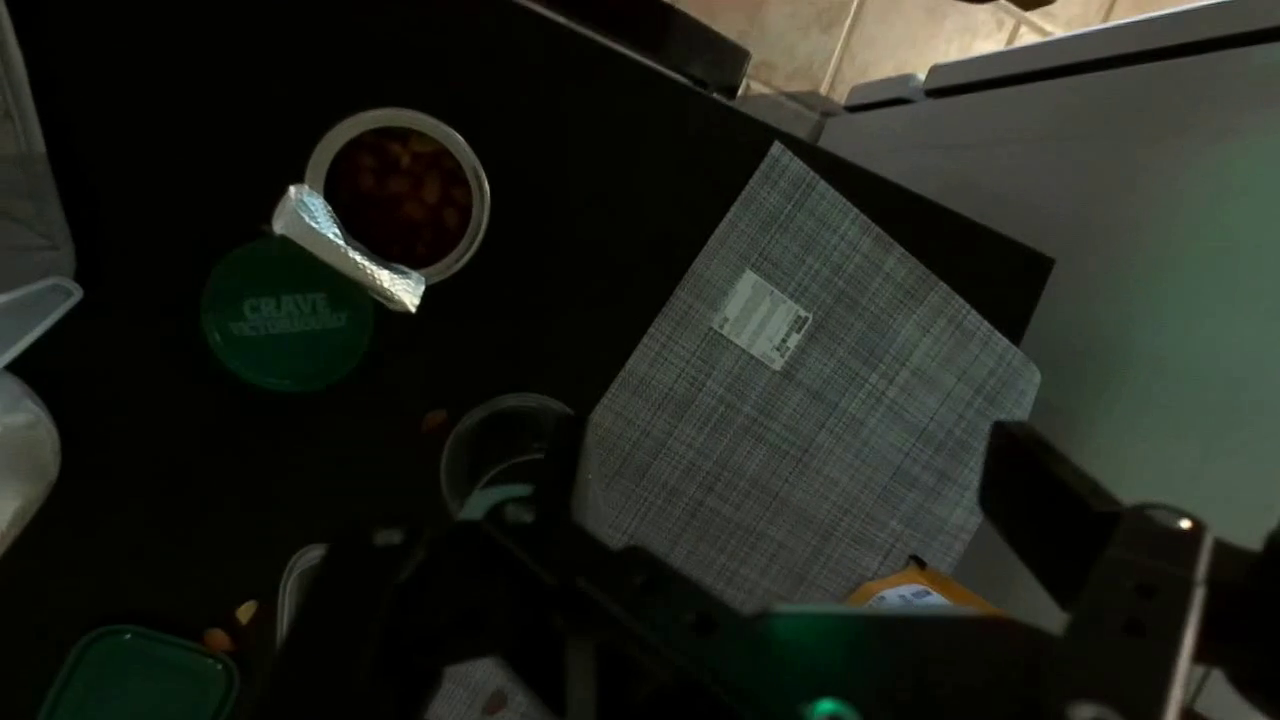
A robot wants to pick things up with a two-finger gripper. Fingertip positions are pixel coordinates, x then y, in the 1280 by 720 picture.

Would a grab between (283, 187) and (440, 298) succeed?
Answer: Yes

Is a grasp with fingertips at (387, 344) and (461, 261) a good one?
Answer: No

